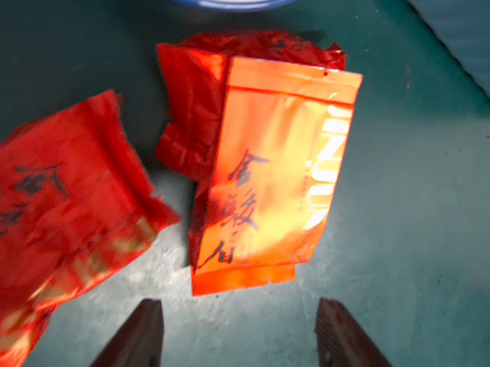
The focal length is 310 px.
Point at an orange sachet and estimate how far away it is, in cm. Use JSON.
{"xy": [262, 202], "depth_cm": 12.3}
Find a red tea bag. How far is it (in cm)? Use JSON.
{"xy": [49, 217], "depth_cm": 10.1}
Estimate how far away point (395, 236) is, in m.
0.196
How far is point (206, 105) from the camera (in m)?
0.111
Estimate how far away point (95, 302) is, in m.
0.134
